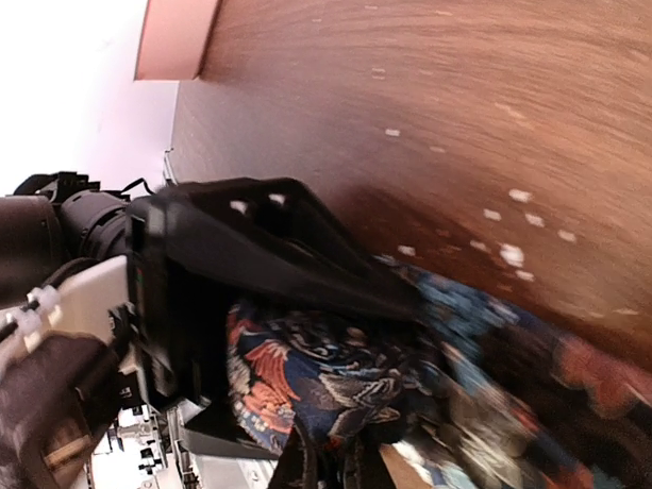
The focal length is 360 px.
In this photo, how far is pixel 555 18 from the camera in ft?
0.216

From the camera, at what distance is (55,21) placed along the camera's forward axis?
0.426m

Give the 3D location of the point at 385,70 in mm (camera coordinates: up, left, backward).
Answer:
(65, -22, -123)

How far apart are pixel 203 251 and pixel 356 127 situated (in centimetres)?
7.9

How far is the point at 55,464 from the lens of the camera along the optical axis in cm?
6.6

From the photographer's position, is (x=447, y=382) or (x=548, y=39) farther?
(x=447, y=382)

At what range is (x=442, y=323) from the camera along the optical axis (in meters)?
0.100

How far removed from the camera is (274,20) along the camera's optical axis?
0.676 ft

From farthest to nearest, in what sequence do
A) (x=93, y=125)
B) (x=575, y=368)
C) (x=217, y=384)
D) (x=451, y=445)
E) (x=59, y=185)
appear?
(x=93, y=125), (x=59, y=185), (x=217, y=384), (x=451, y=445), (x=575, y=368)

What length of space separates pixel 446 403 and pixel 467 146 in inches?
2.96

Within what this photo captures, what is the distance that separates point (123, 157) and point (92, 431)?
0.685 meters

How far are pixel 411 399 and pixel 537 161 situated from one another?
0.073 m

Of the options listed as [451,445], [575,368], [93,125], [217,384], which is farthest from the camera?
[93,125]

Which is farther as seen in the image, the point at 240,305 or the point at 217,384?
the point at 217,384

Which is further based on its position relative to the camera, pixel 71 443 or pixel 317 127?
pixel 317 127

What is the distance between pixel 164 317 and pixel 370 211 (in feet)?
0.278

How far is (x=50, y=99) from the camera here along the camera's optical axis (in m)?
0.496

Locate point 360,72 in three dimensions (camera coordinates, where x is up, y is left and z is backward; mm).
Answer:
(70, -14, -136)

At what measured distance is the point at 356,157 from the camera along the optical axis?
0.141 m

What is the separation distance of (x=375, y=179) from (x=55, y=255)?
15.0 cm

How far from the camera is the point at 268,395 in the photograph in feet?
0.298

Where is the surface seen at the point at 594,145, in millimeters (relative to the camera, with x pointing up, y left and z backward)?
(22, -61, -64)

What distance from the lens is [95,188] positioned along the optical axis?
0.206 meters
